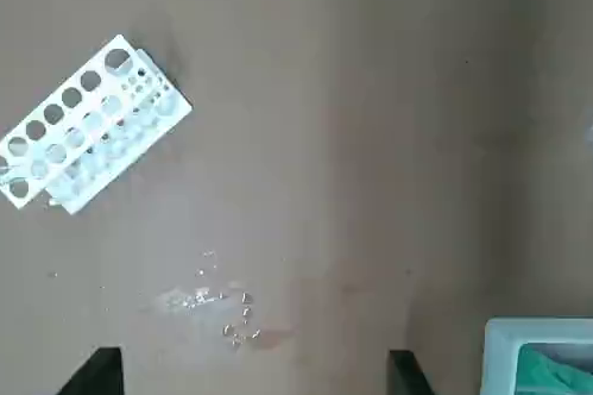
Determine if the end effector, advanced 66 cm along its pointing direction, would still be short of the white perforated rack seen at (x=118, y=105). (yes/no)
No
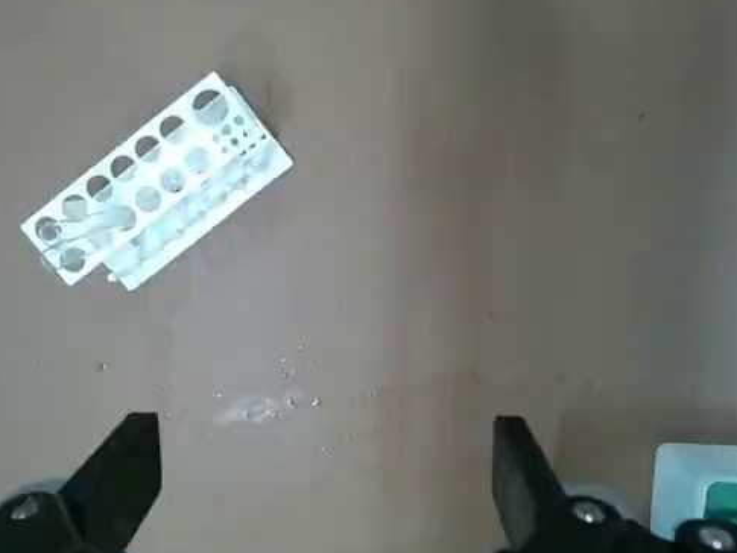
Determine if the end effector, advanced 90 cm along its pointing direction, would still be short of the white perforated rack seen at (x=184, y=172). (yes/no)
No
